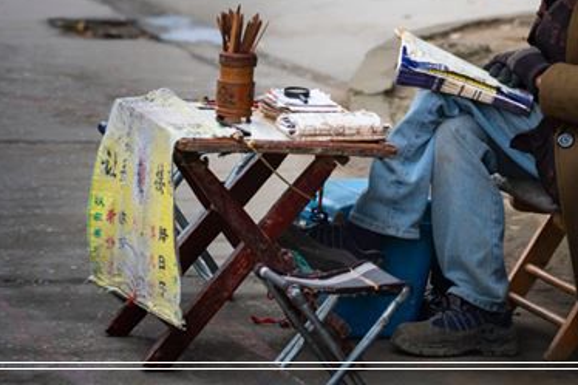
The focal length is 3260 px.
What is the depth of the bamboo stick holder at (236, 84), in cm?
835.2
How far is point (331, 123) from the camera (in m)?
8.269
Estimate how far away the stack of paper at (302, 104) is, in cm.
857.2
